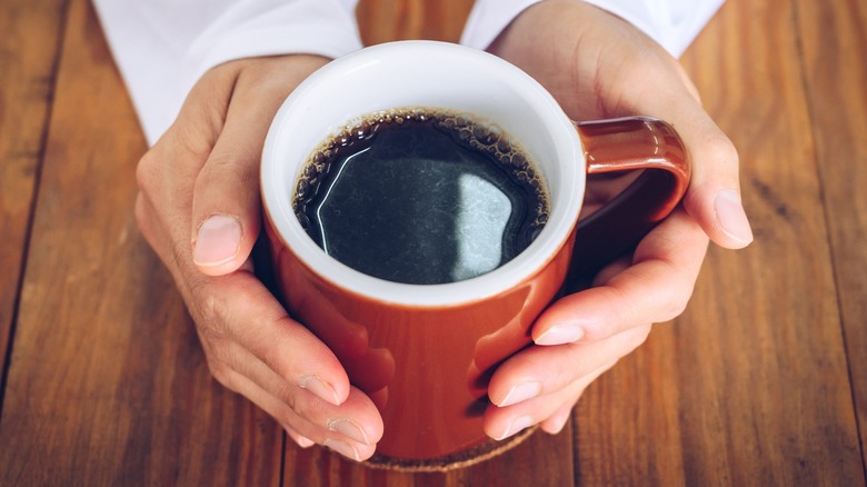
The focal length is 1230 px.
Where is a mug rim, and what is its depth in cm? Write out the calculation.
Pixel: (414, 291)
Endpoints: (260, 178), (583, 185)
Size in the image = √((583 - 260)² + (185 - 178)²) = 323 px
Physical size ≈ 8.6 cm
Depth = focal length · physical size / size in the image = 1230 · 8.6 / 323 = 32.7 cm
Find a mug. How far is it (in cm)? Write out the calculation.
Pixel: (478, 311)
Endpoints: (348, 375), (555, 101)
Size in the image = √((555 - 348)² + (375 - 101)²) = 343 px
Physical size ≈ 9.6 cm
Depth = focal length · physical size / size in the image = 1230 · 9.6 / 343 = 34.4 cm
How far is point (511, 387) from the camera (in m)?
0.36
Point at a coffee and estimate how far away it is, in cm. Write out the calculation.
Pixel: (420, 197)
Endpoints: (296, 192), (547, 201)
Size in the image = √((547 - 296)² + (201 - 192)²) = 251 px
Physical size ≈ 7.4 cm
Depth = focal length · physical size / size in the image = 1230 · 7.4 / 251 = 36.3 cm
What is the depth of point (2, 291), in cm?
44.6
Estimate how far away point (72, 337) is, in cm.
43.7
